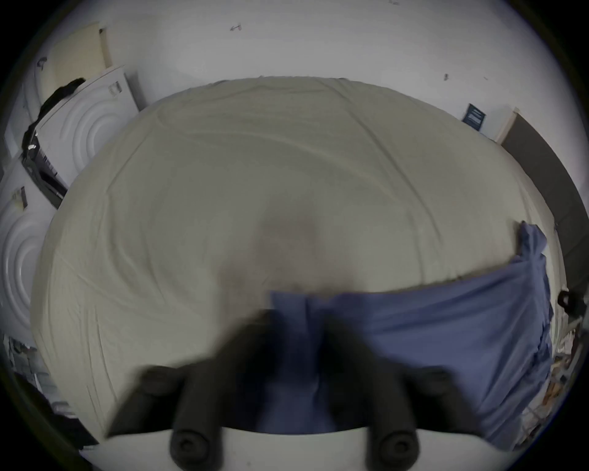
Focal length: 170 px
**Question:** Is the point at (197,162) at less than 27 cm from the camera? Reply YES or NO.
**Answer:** YES

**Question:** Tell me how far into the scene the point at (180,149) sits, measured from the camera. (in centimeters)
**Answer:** roughly 21 cm

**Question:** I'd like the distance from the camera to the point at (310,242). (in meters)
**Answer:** roughly 0.13 m

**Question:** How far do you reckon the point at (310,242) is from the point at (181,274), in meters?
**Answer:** roughly 0.11 m

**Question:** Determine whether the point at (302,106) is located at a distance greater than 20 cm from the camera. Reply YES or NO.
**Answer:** YES

